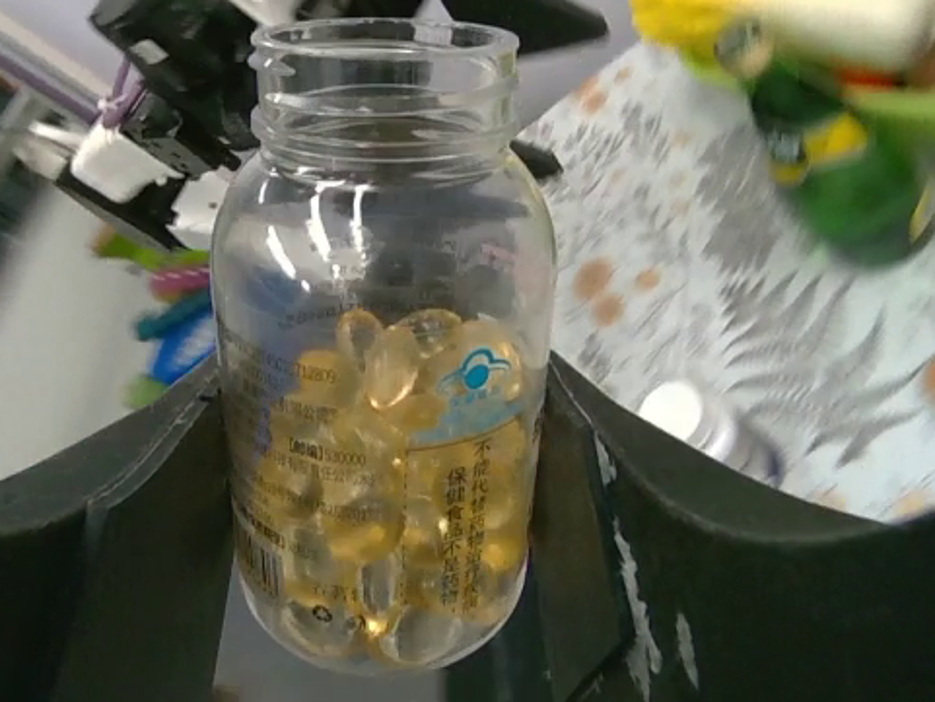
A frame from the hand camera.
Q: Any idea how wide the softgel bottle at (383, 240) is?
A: Roughly 0.05 m.
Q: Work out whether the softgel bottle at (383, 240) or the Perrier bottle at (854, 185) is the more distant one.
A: The Perrier bottle is deeper.
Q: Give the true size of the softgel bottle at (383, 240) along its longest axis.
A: I'd guess 0.09 m.
